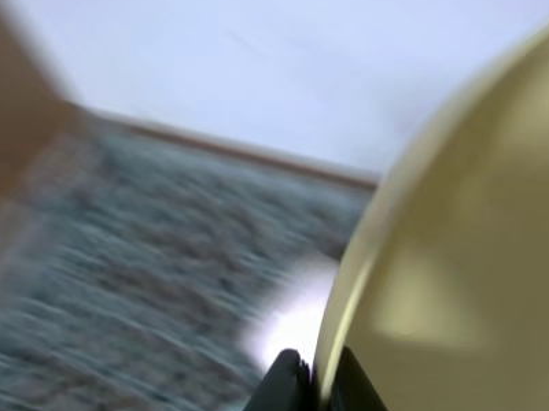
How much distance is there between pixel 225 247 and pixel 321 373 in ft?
1.366

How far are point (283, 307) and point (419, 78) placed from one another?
0.252m

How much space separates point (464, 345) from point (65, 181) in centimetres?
50.3

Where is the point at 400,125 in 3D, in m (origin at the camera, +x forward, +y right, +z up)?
(0.456, 0.131, 0.083)

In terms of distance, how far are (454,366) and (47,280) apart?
487 millimetres

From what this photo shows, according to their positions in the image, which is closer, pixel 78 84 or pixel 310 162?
pixel 310 162

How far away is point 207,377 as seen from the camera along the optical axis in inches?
16.15

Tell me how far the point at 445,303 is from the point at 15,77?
2.249 feet

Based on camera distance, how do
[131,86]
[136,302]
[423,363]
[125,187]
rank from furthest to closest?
[131,86] > [125,187] > [136,302] > [423,363]

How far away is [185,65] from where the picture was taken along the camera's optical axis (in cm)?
52.3

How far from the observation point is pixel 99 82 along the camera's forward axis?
62.6 cm

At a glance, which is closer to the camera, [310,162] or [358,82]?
[358,82]

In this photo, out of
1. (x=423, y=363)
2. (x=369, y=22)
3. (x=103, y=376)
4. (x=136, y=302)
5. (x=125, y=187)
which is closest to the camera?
(x=423, y=363)

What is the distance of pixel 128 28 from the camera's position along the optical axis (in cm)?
51.8

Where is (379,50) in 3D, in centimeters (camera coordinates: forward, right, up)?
(39.8, 9.5, 14.0)

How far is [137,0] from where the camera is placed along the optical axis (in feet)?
1.570

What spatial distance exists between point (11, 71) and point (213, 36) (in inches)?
12.83

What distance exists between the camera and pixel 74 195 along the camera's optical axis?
533 millimetres

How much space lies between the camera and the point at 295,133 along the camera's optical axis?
21.07 inches

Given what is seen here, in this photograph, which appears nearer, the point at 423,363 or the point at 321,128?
the point at 423,363

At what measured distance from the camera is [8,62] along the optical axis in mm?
620

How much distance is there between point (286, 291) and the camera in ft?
1.464

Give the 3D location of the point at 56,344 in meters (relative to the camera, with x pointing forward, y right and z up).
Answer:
(0.455, -0.215, -0.139)
